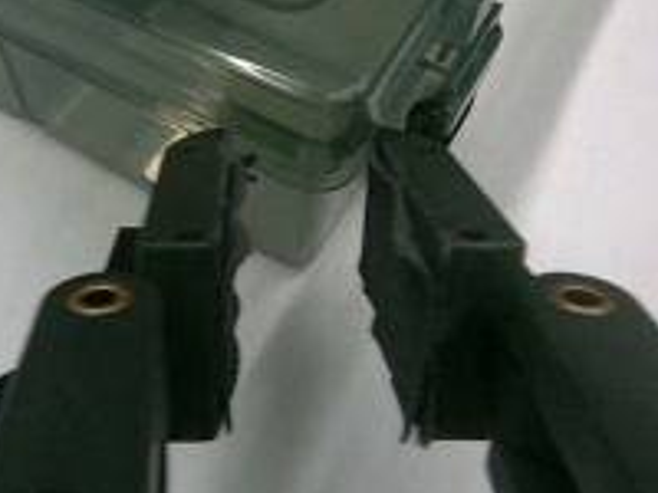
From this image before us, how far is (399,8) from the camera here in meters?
0.096

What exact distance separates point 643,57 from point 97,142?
125mm

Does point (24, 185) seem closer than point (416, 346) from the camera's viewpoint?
No

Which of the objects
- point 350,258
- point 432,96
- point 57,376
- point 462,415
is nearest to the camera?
point 57,376

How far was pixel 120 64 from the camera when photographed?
0.095 meters

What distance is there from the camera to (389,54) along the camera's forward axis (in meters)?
0.091

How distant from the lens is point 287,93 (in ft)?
0.279

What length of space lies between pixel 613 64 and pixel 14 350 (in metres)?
0.142

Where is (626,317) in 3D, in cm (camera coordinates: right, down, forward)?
(2.6, 0.6, 6.6)

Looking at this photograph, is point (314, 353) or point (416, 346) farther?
point (314, 353)

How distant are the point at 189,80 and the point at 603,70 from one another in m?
0.112

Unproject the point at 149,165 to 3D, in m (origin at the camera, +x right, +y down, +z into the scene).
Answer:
(-0.031, -0.014, 0.119)

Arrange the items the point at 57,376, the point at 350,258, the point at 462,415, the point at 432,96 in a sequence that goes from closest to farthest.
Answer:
the point at 57,376, the point at 462,415, the point at 432,96, the point at 350,258

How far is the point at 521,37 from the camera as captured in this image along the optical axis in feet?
0.558

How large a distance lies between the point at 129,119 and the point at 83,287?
50 mm

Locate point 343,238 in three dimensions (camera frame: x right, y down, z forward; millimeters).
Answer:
(2, -2, 134)

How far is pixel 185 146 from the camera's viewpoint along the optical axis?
88 millimetres

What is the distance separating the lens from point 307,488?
0.114m

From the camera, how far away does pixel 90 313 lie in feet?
0.200

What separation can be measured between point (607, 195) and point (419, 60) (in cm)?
6.7

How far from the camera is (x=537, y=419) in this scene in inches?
2.55

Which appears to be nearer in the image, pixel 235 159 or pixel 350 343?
pixel 235 159
